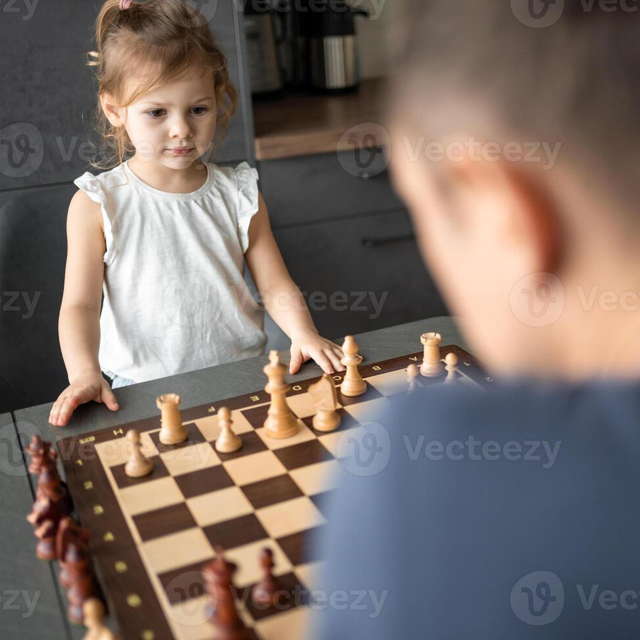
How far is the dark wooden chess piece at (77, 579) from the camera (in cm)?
82.8
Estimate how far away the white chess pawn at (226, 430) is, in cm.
110.7
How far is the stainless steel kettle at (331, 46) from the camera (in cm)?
284.2
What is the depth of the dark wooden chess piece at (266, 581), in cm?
80.4
